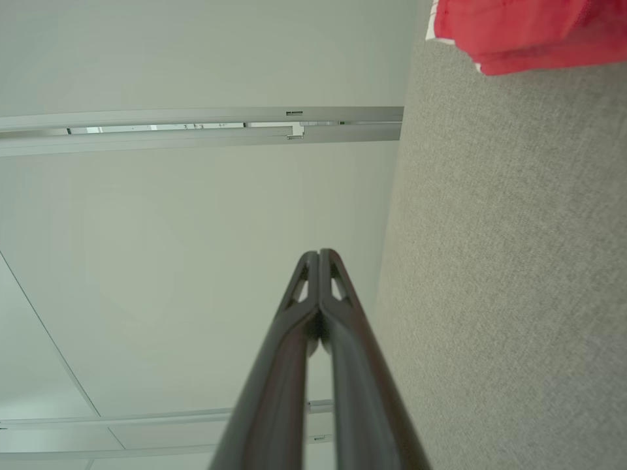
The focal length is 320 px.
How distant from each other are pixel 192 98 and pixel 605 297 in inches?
27.36

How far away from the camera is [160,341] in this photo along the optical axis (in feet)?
3.139

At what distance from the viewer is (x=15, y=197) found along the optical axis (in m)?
0.703

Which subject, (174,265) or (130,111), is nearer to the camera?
(130,111)

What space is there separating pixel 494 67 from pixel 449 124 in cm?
10.0

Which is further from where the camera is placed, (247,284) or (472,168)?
(247,284)

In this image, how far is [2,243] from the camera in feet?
2.489

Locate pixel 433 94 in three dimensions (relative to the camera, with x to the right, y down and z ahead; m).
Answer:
(0.105, -0.124, 0.280)

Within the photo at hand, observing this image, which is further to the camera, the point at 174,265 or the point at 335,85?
the point at 174,265

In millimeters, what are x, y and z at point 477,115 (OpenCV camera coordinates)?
(109, -80, 212)

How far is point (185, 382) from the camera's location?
1.061 m

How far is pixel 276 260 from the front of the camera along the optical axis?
0.838 metres

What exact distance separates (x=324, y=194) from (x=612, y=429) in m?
0.659

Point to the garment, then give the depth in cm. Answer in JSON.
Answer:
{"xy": [543, 32], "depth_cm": 7.9}

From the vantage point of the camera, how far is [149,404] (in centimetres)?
111.2

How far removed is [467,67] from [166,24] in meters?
0.582

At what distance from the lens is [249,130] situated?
2.198 ft

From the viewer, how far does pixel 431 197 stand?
0.931 feet
